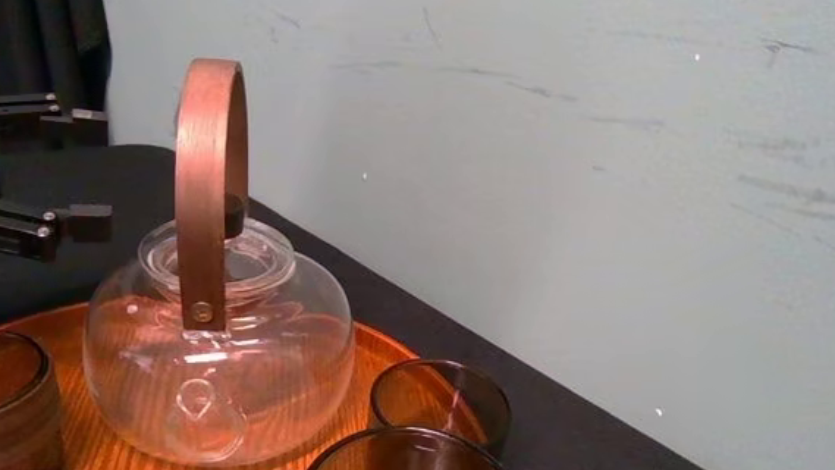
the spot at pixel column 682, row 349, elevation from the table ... 6 cm
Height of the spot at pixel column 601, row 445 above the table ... 0 cm
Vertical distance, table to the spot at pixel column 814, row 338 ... 9 cm
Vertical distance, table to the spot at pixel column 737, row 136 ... 17 cm
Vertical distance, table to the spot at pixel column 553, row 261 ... 7 cm
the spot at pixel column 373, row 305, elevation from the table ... 0 cm
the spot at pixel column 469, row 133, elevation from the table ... 14 cm
